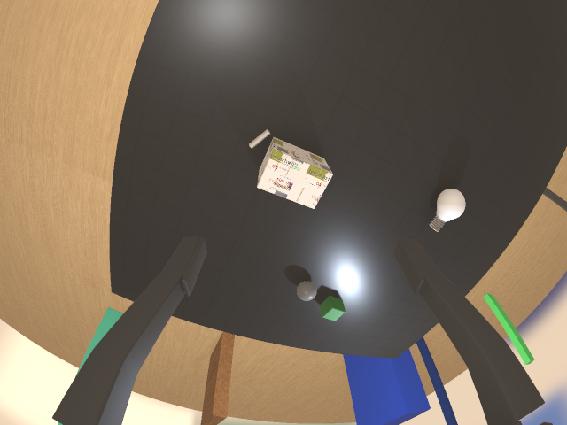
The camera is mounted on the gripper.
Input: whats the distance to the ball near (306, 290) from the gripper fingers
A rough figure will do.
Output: about 0.40 m
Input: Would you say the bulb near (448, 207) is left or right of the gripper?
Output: right
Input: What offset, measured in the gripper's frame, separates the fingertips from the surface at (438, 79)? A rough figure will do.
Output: right 0.25 m; up 0.11 m; forward 0.30 m
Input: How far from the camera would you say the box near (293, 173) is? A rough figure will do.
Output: about 0.34 m
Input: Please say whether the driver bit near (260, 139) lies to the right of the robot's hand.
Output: no
